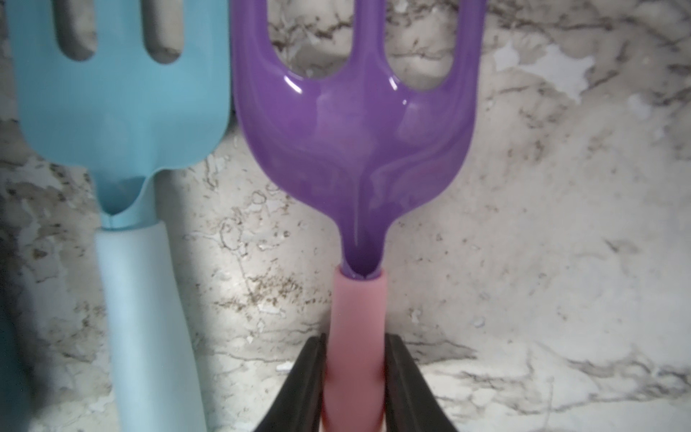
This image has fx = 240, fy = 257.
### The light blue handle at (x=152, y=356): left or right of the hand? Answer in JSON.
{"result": "left"}

